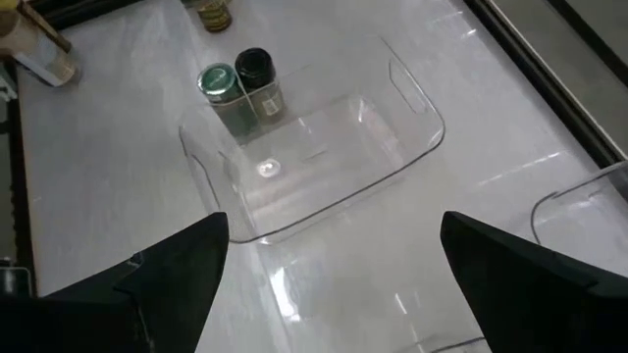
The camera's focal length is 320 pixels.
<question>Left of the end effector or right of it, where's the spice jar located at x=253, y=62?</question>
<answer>Left, that's it.</answer>
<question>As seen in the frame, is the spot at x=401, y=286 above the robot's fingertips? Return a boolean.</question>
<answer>False.</answer>
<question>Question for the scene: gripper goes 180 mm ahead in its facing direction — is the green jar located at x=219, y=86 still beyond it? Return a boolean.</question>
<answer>true</answer>
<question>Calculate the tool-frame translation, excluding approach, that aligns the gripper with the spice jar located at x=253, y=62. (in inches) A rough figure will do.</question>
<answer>In the gripper's own frame, pointing the fingers straight at the spice jar located at x=253, y=62 calls for a shift of 3 in to the left and 2 in up.</answer>
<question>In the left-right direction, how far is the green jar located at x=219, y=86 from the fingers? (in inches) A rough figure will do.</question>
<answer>For the green jar located at x=219, y=86: 5 in to the left.</answer>
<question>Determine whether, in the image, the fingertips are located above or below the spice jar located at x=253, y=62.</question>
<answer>In the image, the fingertips are below the spice jar located at x=253, y=62.</answer>
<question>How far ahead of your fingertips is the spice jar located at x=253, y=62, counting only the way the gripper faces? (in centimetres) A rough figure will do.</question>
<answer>Still 30 cm.</answer>
